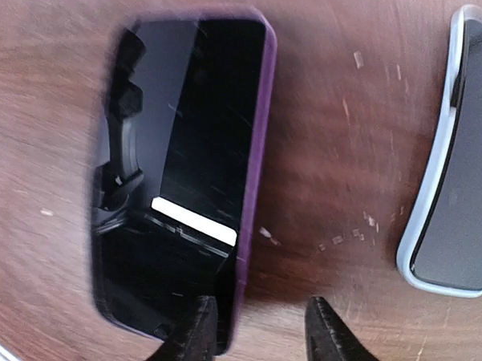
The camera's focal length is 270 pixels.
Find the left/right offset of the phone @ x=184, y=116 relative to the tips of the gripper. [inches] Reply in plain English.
About 1.3 in left.
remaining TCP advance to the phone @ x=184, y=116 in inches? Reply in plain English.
Looks like 1.9 in.
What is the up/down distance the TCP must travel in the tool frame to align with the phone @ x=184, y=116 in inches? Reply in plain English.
Move 2.4 in up.
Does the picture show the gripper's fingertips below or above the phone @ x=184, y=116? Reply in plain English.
In the picture, the gripper's fingertips are below the phone @ x=184, y=116.
